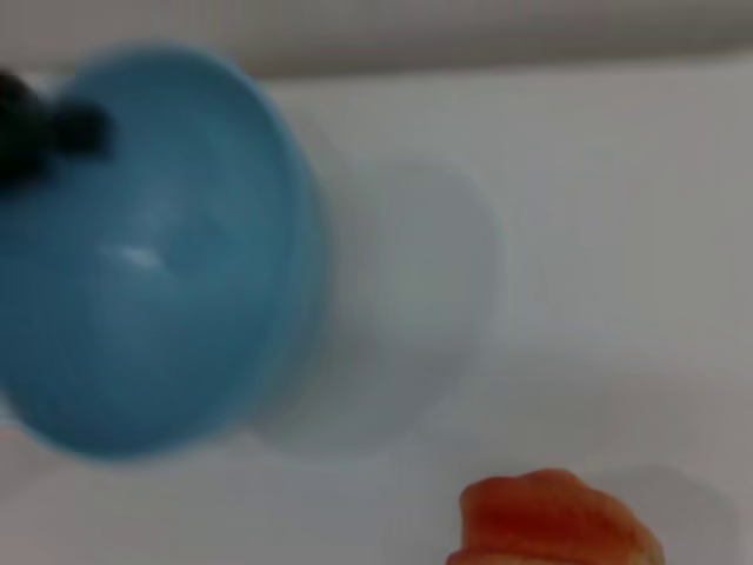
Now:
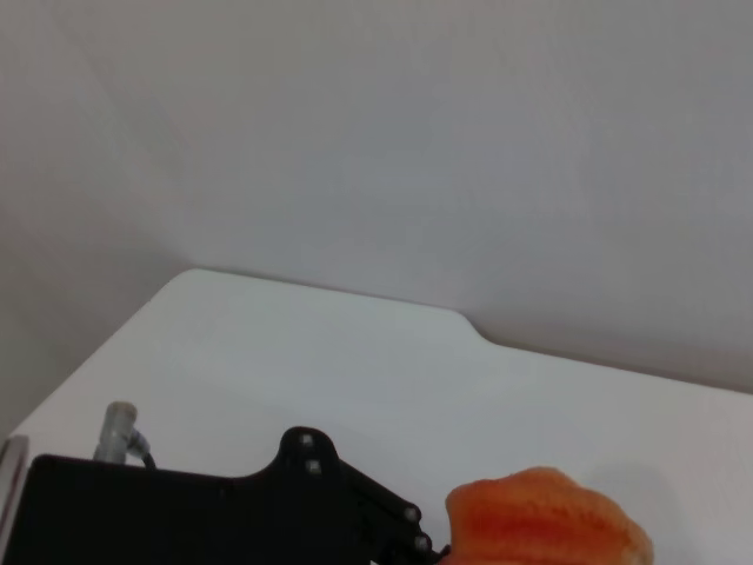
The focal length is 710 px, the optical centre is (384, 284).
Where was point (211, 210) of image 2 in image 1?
out of view
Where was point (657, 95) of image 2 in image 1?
out of view
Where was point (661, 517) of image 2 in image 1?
[387, 207]
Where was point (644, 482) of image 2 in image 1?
[375, 183]
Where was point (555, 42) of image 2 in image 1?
out of view
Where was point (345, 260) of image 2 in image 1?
[90, 38]
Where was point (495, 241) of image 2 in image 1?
out of view
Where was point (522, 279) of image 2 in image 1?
[260, 21]
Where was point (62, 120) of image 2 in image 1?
out of view
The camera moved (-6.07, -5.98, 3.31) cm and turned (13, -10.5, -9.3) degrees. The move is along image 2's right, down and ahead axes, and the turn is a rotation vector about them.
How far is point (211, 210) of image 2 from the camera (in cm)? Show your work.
Match in image 1: out of view, so can't triangulate
Estimated depth ≈ 61.1 cm
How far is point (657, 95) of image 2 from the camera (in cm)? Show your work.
Match in image 1: out of view, so can't triangulate
Estimated depth ≈ 31.1 cm
